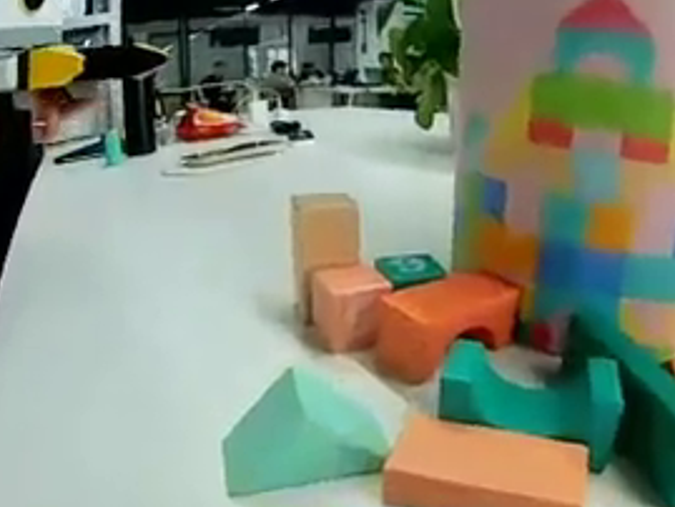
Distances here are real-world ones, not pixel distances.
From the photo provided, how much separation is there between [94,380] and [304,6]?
6789 mm

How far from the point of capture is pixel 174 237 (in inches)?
17.07

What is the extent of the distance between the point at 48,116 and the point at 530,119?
348 millimetres

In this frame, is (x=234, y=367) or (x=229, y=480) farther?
(x=234, y=367)

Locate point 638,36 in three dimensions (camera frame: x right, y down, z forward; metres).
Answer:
(0.112, -0.089, 0.168)

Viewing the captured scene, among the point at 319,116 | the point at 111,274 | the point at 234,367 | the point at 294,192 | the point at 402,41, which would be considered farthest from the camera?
the point at 319,116

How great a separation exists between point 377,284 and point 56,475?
0.156 meters

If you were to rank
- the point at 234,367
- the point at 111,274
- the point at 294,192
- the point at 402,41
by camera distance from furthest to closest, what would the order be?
the point at 402,41 → the point at 294,192 → the point at 111,274 → the point at 234,367

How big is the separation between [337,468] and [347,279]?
0.100m

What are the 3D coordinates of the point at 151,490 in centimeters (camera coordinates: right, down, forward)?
(-6.5, 7.7, 15.7)

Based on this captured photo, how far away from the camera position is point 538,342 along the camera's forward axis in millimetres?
228

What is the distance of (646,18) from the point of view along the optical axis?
164 millimetres

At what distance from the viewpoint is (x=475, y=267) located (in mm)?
259

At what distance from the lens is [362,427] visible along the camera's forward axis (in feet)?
0.533

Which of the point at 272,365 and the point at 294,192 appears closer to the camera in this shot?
the point at 272,365

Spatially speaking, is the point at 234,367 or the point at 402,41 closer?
the point at 234,367

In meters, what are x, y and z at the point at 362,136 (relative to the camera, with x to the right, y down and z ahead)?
(0.047, -0.232, 1.029)

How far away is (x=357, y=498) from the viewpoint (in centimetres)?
15.1

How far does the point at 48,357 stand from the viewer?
0.247m

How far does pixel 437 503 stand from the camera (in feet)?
0.454

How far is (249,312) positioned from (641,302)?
19.8 centimetres

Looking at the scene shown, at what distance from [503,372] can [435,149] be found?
67.3cm

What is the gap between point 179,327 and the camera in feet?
0.891
